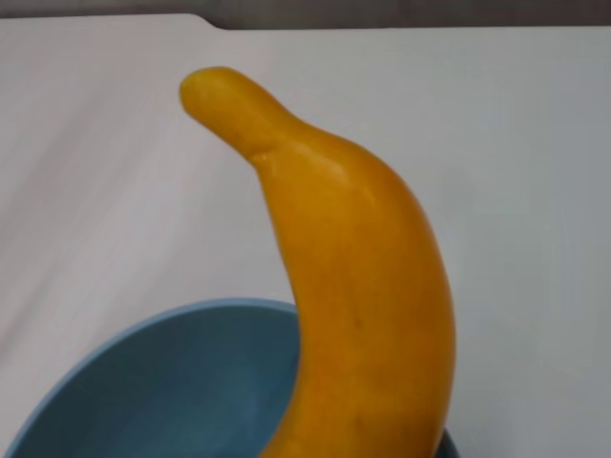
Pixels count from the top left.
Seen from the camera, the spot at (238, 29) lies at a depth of 54.8 centimetres.
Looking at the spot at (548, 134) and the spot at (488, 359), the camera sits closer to the spot at (488, 359).
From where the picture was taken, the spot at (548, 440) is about 26.3 centimetres away.
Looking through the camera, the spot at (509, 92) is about 38.6 centimetres away.
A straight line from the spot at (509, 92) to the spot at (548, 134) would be 4.5 centimetres long.
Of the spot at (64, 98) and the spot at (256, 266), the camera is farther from the spot at (64, 98).
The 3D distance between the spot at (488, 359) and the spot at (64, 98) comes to 41.3 centimetres.
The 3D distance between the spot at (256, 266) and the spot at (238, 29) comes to 28.9 centimetres.
